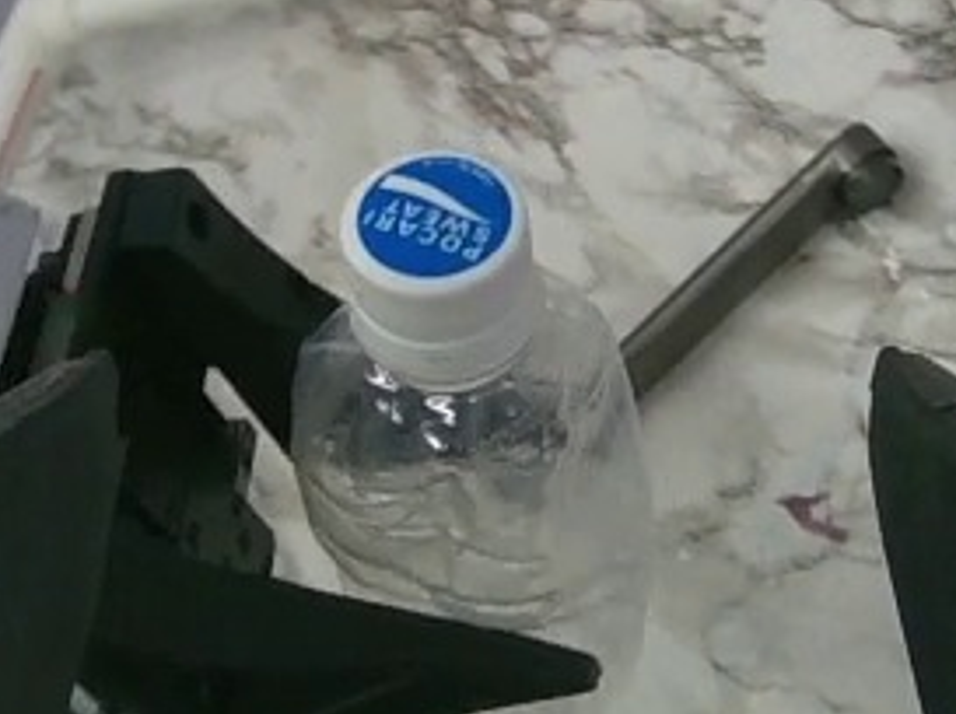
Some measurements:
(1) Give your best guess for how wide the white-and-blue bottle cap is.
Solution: 1.0 in
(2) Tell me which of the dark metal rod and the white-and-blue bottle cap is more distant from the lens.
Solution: the dark metal rod
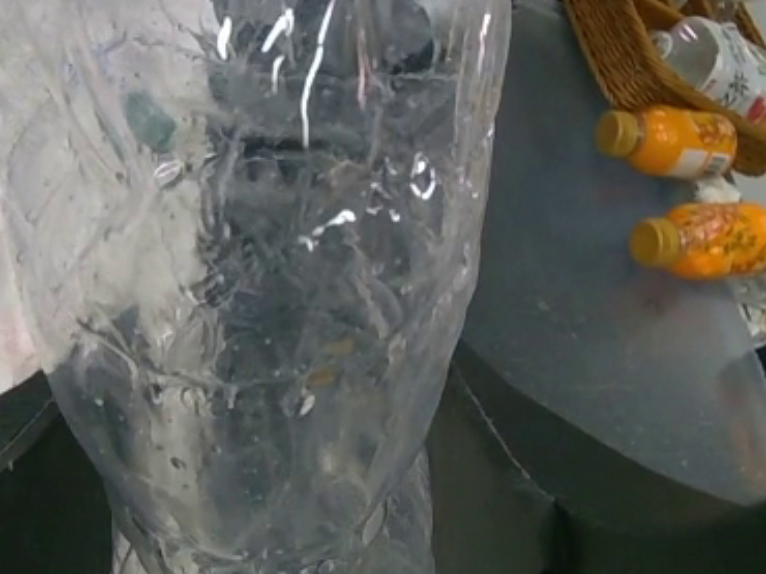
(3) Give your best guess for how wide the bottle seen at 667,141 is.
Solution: 2.4 in
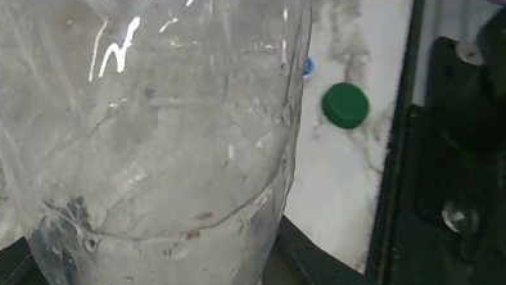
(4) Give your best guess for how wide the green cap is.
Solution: 1.5 in
